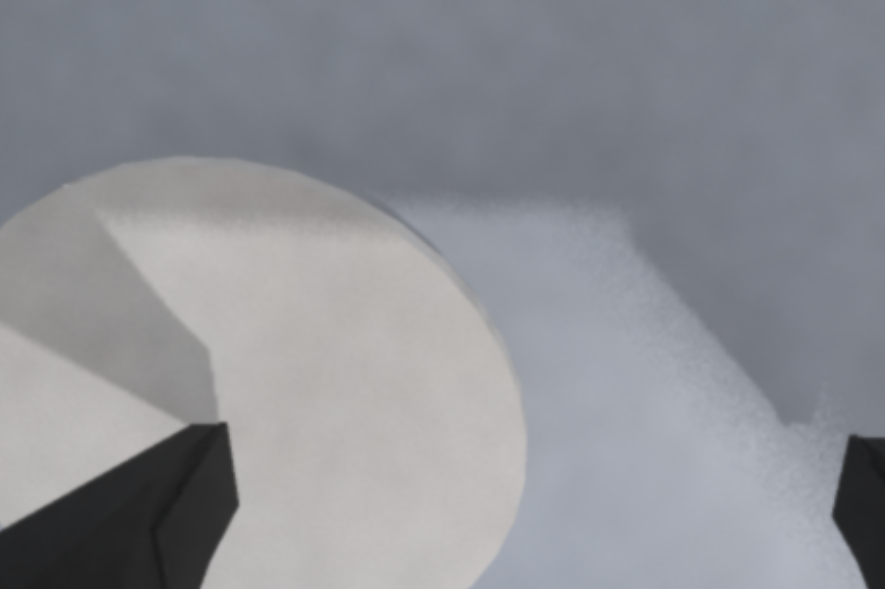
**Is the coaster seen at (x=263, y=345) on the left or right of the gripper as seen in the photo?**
left

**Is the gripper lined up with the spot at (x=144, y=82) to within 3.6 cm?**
No.

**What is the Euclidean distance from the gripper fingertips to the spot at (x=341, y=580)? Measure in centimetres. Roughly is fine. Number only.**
5

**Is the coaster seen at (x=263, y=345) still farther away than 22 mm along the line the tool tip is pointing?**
No.

